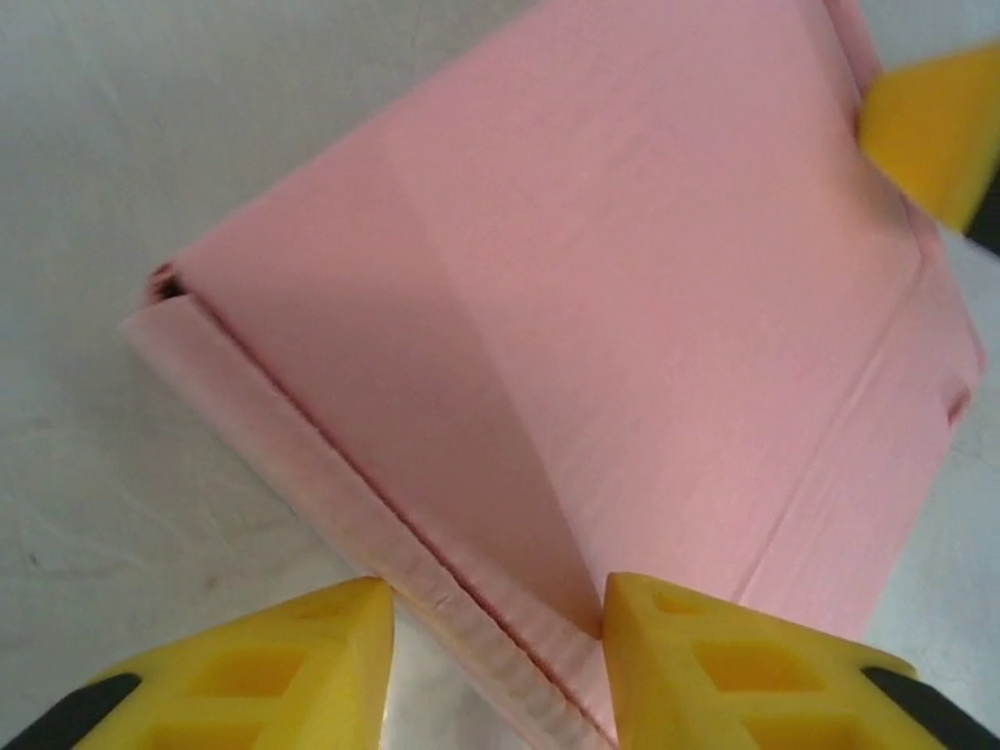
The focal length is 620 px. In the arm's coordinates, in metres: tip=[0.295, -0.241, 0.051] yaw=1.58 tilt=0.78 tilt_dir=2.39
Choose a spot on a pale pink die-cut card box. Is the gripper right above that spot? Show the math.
Pale pink die-cut card box: pixel (599, 313)
Going straight down, the gripper lands at: (496, 609)
Error right in the picture: about 0.017 m
Error up in the picture: about 0.046 m
Picture right, in the arm's axes = (cos(yaw), sin(yaw)) = (cos(1.58), sin(1.58)) = (-0.009, 1.000)
Picture up, in the arm's axes = (-sin(yaw), cos(yaw)) = (-1.000, -0.009)
Move = error right * picture right + error up * picture up = 0.017 * (-0.009, 1.000) + 0.046 * (-1.000, -0.009) = (-0.046, 0.017) m
Target = tip + move = (0.295, -0.241) + (-0.046, 0.017) = (0.249, -0.224) m
Distance to move = sqrt((-0.046)^2 + 0.017^2) = 0.049 m
Lined up (within 0.02 m)? 0.049 >= 0.02, so no
